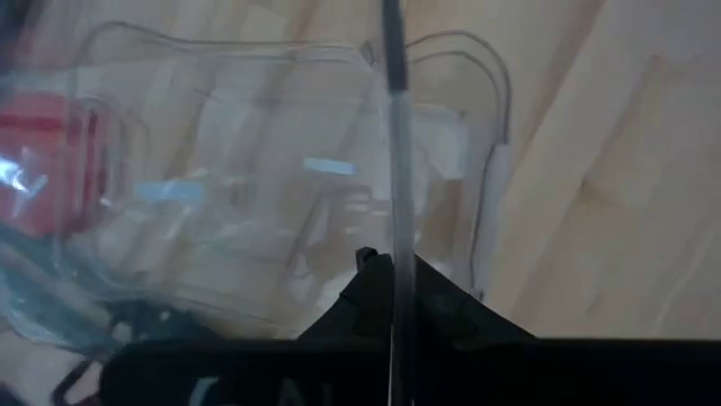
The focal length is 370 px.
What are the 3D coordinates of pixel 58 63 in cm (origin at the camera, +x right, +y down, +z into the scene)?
(-31.8, -14.8, 37.6)

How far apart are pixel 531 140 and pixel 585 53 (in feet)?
0.251

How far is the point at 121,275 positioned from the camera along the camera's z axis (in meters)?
0.363

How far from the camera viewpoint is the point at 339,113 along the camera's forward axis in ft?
1.043

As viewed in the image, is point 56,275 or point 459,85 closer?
point 459,85

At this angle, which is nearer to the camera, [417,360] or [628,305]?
[417,360]

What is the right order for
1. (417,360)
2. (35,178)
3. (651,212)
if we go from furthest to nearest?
(35,178), (651,212), (417,360)

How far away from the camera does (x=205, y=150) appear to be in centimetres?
34.3

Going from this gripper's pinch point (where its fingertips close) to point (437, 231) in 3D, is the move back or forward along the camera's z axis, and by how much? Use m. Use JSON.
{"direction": "forward", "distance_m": 0.194}

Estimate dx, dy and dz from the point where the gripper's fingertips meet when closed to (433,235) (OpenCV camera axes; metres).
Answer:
(0.048, 0.005, 0.195)

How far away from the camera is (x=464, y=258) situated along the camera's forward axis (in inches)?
11.80

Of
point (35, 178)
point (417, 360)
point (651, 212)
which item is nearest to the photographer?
point (417, 360)

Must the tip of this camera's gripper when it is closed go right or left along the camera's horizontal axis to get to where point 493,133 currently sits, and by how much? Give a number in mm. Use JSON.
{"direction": "right", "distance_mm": 95}

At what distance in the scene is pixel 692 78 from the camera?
265 millimetres

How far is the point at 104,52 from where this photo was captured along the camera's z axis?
36.5 centimetres

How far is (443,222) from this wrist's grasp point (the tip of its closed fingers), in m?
0.201

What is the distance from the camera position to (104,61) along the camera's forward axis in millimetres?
365

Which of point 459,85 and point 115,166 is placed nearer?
point 459,85

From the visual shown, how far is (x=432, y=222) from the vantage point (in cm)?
30.4

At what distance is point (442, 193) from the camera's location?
30.2 cm

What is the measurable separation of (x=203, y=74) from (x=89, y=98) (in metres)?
0.132

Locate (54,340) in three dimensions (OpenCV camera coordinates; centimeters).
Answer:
(-31.6, 13.7, 36.9)

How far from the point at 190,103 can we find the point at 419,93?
21.5 cm

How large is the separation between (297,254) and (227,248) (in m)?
0.070

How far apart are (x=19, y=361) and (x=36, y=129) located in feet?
0.788

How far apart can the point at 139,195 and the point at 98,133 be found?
7.9 centimetres

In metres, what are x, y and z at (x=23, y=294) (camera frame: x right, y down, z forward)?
(-0.351, 0.091, 0.373)
